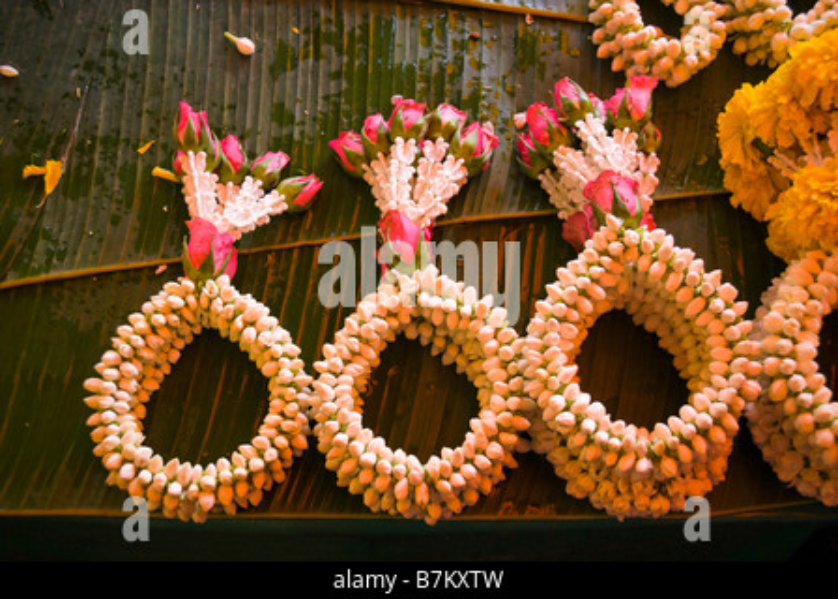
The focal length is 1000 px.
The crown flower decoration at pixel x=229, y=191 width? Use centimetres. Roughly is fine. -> It's about 7cm across.
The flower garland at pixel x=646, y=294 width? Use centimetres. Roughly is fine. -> It's about 10cm across.
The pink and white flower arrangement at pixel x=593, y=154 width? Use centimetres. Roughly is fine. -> It's about 8cm across.
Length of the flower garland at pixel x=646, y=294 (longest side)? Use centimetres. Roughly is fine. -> It measures roughly 22cm.
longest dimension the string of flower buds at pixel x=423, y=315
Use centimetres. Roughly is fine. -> Looks like 21cm.
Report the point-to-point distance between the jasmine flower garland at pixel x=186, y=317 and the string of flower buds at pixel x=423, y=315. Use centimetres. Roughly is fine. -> Just about 12cm.
